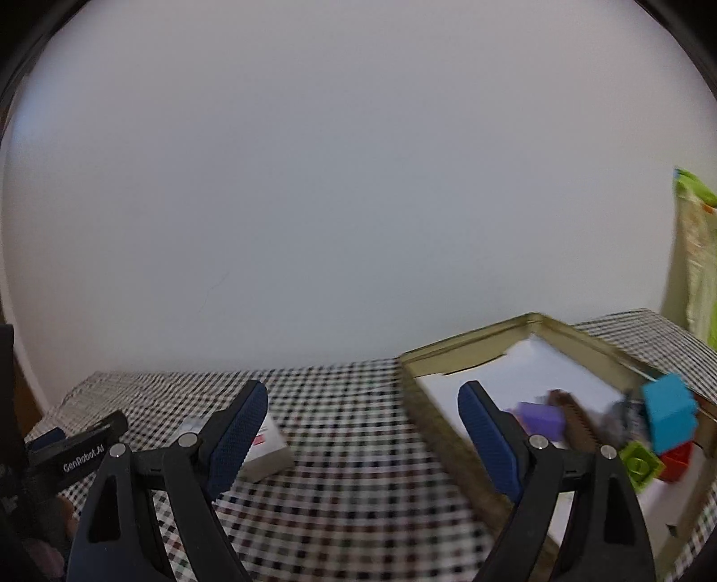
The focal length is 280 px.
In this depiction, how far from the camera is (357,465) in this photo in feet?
0.638

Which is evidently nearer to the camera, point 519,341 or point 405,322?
point 519,341

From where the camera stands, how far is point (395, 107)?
0.794 ft

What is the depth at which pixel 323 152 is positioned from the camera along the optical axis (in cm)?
26.1

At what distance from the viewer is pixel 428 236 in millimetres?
294

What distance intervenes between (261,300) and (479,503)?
30.0 cm

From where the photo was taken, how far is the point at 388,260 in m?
0.303

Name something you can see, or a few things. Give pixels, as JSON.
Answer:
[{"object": "red block", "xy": [676, 464]}]

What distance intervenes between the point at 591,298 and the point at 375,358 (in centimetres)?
35.3

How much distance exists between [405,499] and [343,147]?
1.063ft

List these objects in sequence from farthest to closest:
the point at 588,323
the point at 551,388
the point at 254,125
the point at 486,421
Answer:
1. the point at 588,323
2. the point at 254,125
3. the point at 551,388
4. the point at 486,421

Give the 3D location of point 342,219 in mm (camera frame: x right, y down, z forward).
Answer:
(-18, -91, 287)

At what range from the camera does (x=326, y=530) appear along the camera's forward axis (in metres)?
0.138

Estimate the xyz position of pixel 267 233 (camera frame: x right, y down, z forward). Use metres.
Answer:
(-0.102, -0.079, 0.291)

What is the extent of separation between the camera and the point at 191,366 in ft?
1.133

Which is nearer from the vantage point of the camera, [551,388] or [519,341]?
[551,388]

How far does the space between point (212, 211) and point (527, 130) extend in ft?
1.295

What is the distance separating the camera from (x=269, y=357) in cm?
34.0
